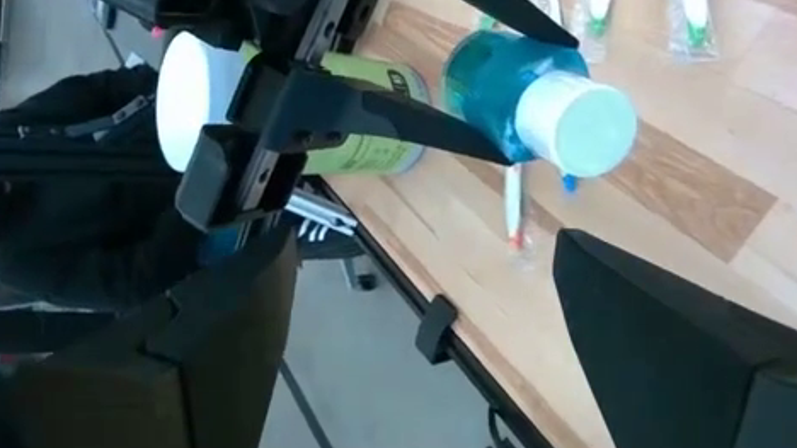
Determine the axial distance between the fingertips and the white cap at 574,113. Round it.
3 centimetres forward.
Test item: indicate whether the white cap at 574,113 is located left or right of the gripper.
Pretty sure it's right.
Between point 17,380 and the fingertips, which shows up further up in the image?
The fingertips are further up in the image.
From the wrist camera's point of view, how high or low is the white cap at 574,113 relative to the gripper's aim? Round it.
Just 2 centimetres up.
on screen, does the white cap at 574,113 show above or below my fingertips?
The white cap at 574,113 appears above the fingertips in the photo.
